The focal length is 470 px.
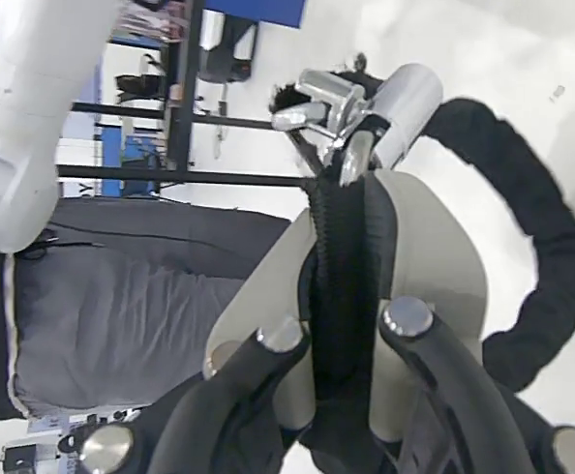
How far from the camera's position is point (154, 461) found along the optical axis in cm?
7.1

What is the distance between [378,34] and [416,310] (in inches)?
18.67

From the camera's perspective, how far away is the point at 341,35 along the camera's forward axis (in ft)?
1.87

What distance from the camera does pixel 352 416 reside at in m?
0.11

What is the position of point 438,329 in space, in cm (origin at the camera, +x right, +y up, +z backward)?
(2.6, -1.6, -7.9)

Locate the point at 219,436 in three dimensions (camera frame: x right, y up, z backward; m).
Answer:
(-0.010, -0.029, -0.072)

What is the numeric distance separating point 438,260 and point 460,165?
1.020ft

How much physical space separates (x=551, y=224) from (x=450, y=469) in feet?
0.76

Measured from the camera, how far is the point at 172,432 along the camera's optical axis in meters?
0.07

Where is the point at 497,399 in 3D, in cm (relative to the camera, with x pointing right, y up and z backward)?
(3.3, -2.6, -7.0)

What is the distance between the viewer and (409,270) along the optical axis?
0.285ft

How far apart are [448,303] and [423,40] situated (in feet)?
1.28

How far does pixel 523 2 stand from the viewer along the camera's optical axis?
29.5cm

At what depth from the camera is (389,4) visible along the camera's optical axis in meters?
0.46

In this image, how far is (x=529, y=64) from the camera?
0.968 ft

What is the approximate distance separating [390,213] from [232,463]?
0.05 meters

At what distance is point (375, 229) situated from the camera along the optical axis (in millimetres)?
100

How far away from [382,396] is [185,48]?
2.833 ft
